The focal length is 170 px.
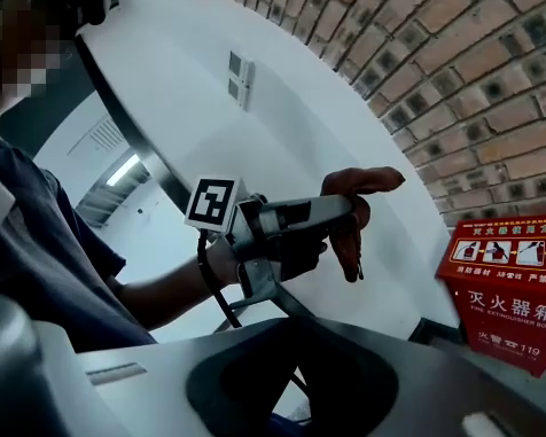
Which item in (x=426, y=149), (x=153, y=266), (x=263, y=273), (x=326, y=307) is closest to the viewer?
(x=263, y=273)

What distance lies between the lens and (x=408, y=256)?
416 millimetres

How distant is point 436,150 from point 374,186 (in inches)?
14.61

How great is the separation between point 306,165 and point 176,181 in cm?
38.9

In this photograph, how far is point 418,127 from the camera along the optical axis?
12.79 inches

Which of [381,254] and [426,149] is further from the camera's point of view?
[381,254]

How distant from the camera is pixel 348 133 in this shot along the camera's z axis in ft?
1.248

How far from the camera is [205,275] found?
204 millimetres

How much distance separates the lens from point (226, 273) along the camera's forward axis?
206 millimetres

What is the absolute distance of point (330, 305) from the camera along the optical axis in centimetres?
50.9

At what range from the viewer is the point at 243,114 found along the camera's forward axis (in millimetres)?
546

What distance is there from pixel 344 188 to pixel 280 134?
41.3cm

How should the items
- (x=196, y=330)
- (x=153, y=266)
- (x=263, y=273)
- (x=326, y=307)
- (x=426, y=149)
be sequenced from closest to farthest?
1. (x=263, y=273)
2. (x=426, y=149)
3. (x=326, y=307)
4. (x=196, y=330)
5. (x=153, y=266)

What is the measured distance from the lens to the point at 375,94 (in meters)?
0.360

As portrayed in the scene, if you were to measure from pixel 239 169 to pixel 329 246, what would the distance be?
37.2 cm

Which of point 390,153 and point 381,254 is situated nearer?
point 390,153

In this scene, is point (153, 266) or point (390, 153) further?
point (153, 266)

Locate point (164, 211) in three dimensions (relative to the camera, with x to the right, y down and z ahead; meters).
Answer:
(-1.991, -0.148, 3.004)

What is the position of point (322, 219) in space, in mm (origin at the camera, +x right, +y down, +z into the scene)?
(52, 1, 177)

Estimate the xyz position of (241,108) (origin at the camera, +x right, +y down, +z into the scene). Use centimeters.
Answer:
(-11.4, -37.2, 54.4)

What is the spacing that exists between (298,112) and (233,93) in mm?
263

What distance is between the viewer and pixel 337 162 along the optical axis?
0.419 meters

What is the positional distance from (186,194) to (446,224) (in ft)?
2.678
